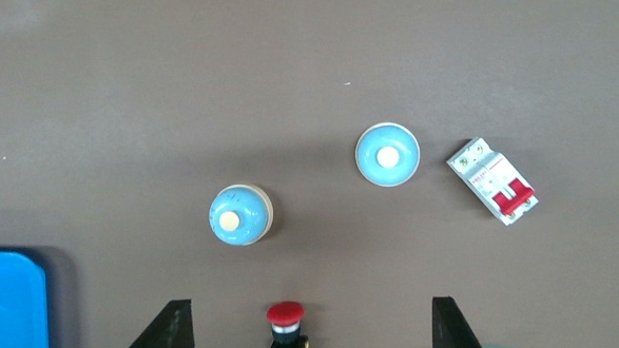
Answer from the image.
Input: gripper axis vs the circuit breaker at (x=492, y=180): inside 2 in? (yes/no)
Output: No.
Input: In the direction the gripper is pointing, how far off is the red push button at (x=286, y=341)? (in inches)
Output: That'd be 9.1 in.
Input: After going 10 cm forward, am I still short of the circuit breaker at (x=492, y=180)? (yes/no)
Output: Yes.
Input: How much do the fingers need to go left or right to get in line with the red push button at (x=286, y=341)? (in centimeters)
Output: I'd say 4.0 cm left.
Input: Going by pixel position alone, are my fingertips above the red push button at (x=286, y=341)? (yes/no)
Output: Yes.
